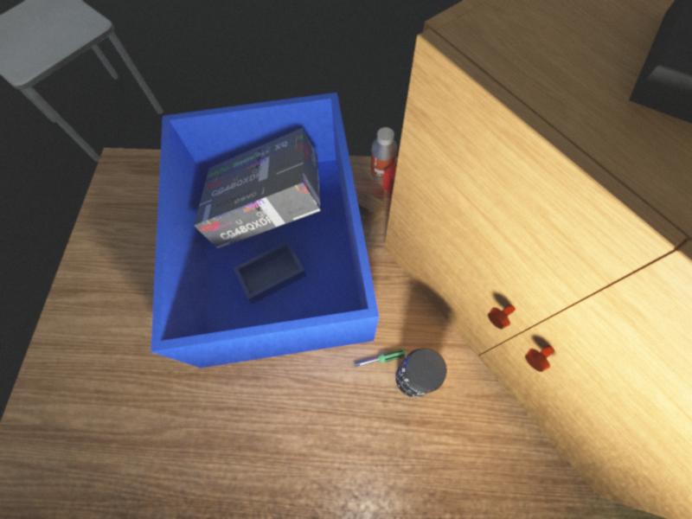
For this image, determine the depth of the surface at 494,104.
=> 299 mm.
depth from camera for the block located at 369,205
=> 733 mm.
distance camera the surface at 600,506
=> 559 mm.
Now determine: the jar located at 421,372 or the tray located at 269,272, which is farther from the camera?
=> The tray.
What's the distance from my viewpoint to the surface at 641,189?
=> 260 mm.
Report the point-to-point distance between the tray located at 269,272 and the surface at 351,396.
=> 266 mm.
